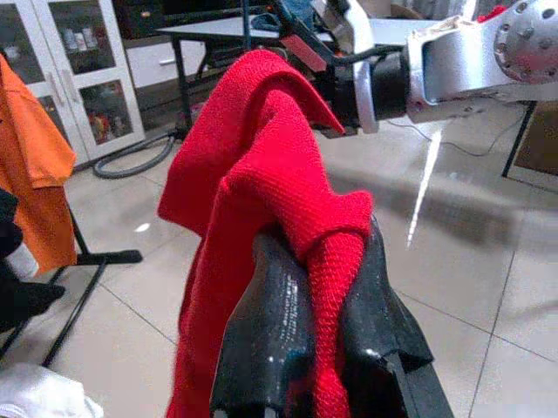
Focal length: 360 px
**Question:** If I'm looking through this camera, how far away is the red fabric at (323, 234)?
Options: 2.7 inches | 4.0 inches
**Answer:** 2.7 inches

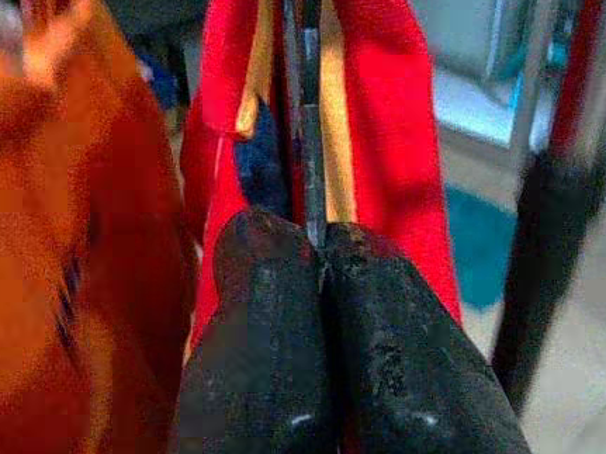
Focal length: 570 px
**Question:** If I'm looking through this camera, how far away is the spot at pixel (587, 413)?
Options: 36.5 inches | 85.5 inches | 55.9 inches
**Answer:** 36.5 inches

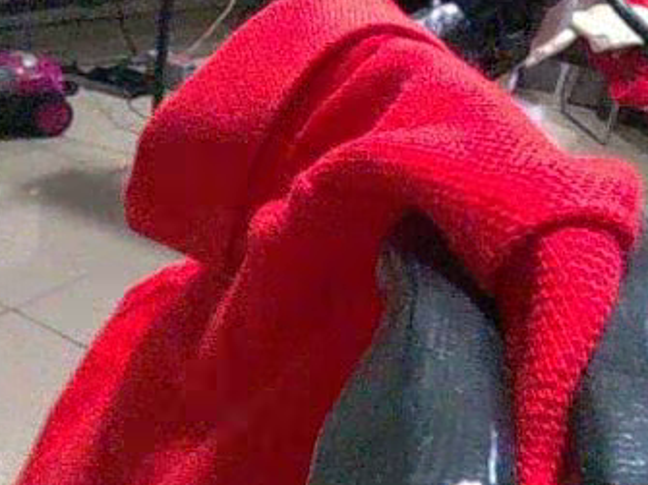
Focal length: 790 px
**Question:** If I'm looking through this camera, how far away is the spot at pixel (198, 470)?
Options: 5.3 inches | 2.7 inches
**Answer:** 5.3 inches

